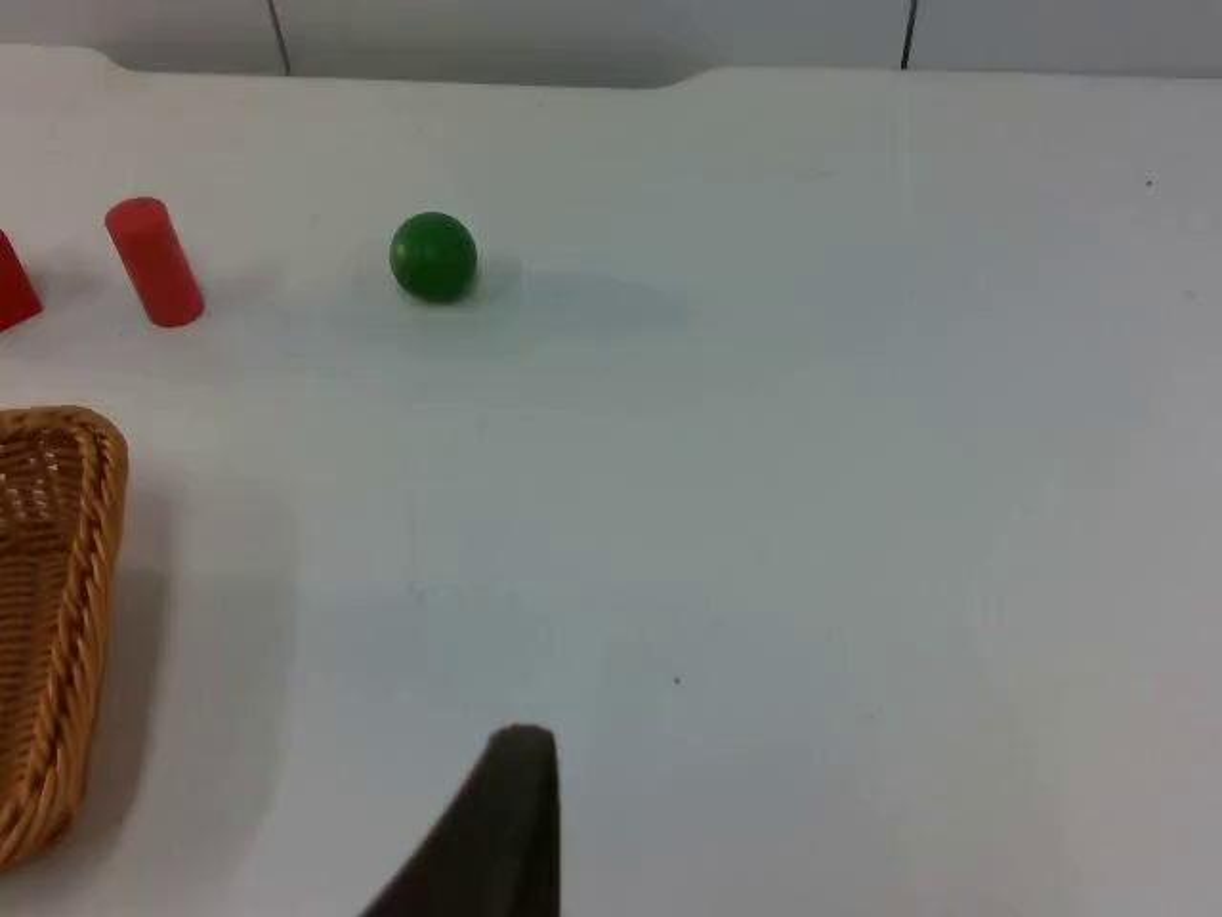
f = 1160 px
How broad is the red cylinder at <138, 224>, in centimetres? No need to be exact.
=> ~3 centimeters
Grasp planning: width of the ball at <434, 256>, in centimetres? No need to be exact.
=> ~4 centimeters
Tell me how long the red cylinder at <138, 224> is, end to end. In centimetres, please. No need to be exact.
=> ~6 centimeters
